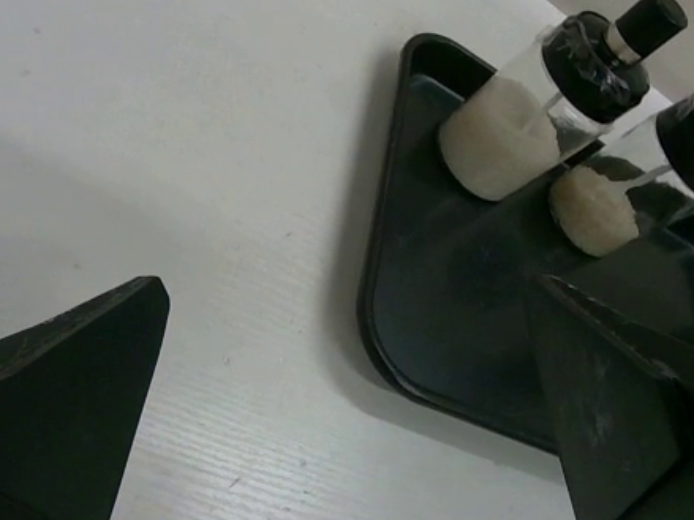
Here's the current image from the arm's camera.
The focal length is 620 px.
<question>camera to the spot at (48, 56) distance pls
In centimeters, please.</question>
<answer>Its depth is about 26.0 centimeters.</answer>
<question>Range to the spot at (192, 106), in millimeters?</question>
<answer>Depth: 290 millimeters.</answer>
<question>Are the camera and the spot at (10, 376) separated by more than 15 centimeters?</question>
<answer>No.</answer>
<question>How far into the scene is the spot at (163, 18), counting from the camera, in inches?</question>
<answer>11.9 inches.</answer>
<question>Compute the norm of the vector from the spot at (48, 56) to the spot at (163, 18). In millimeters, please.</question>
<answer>Around 64 millimeters, point to point.</answer>
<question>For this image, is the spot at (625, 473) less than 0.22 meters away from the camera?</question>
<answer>Yes.</answer>
